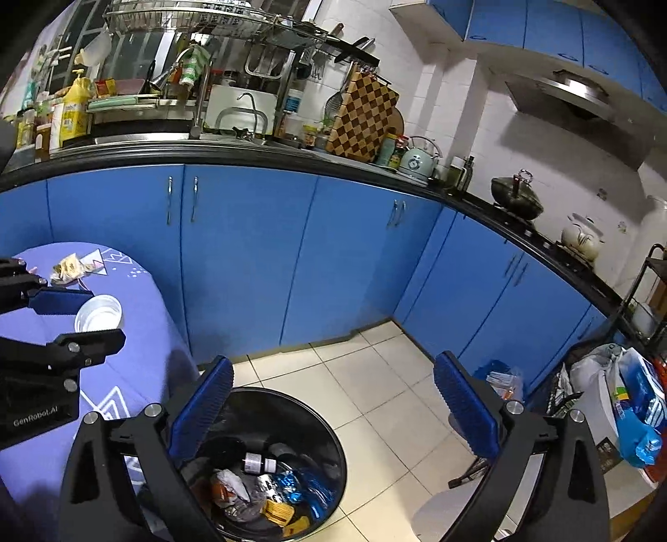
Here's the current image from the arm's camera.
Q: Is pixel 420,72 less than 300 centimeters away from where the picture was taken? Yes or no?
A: yes
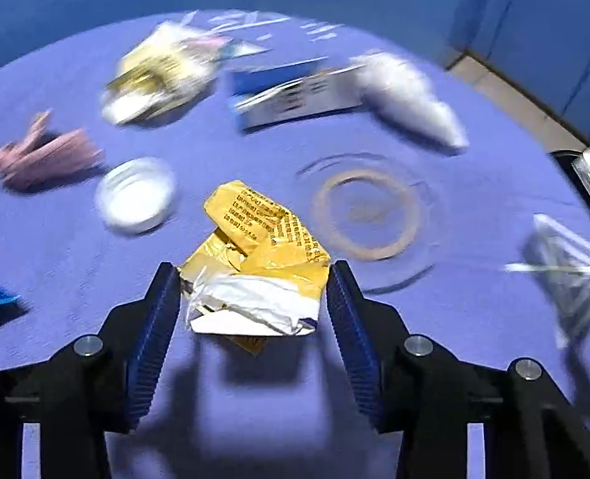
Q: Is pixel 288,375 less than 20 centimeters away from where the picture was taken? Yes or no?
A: yes
